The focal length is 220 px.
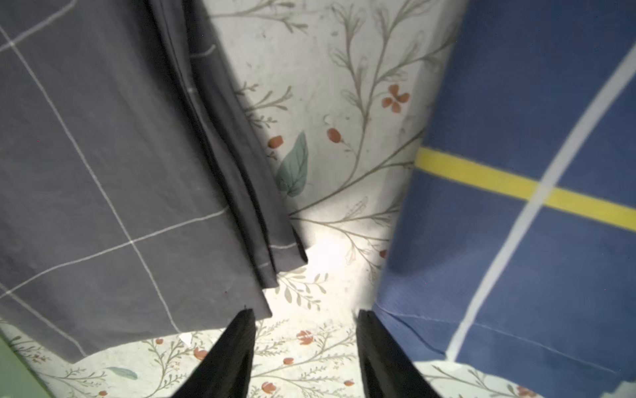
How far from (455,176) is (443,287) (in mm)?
55

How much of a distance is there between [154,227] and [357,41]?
137mm

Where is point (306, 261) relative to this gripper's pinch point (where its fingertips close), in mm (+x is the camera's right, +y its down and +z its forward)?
(-3, -13, 42)

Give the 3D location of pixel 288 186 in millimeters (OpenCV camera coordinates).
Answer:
(-12, -5, 125)

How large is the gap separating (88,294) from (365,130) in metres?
0.198

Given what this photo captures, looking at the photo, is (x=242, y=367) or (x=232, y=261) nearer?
(x=242, y=367)

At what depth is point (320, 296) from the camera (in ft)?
0.476

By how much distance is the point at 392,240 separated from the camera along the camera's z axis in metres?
0.115

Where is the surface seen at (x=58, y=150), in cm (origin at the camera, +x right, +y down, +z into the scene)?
(-11.8, -2.0, 10.5)

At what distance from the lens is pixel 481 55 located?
0.283 feet

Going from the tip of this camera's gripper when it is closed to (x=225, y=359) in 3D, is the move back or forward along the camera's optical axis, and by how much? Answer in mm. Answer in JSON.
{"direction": "back", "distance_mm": 29}

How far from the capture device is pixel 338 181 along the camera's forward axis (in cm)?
12.3

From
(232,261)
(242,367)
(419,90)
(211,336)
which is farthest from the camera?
(211,336)

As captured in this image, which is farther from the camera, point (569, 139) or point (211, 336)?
point (211, 336)

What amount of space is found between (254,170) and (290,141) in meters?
0.025

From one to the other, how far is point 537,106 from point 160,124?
164mm

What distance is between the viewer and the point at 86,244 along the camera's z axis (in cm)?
12.5

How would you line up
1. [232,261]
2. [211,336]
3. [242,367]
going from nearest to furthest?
[242,367] < [232,261] < [211,336]

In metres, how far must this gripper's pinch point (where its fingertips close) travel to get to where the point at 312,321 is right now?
0.064

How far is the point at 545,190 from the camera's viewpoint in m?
0.102

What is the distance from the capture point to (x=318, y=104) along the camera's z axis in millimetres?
112

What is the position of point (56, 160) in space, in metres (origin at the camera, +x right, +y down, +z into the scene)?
(-0.121, -0.016, 0.106)

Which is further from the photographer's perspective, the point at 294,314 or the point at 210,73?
the point at 294,314

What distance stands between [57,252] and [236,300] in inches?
4.11

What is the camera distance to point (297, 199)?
0.418 feet

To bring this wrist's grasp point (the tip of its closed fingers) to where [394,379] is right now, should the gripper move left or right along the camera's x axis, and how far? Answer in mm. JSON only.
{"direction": "right", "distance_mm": 22}

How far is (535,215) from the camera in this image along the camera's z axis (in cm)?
10.6
